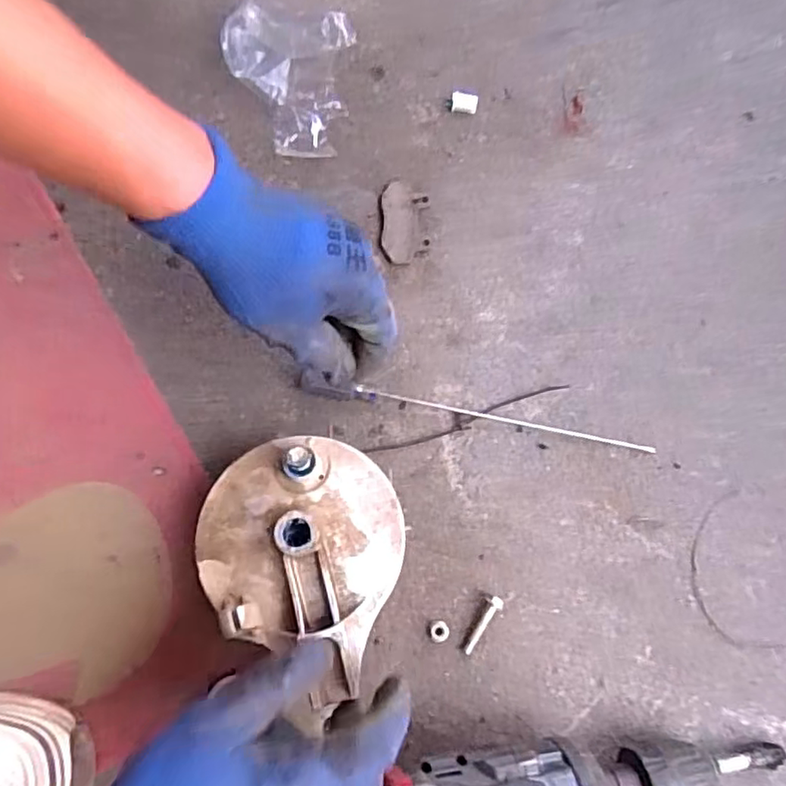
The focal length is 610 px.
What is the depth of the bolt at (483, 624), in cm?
38.7
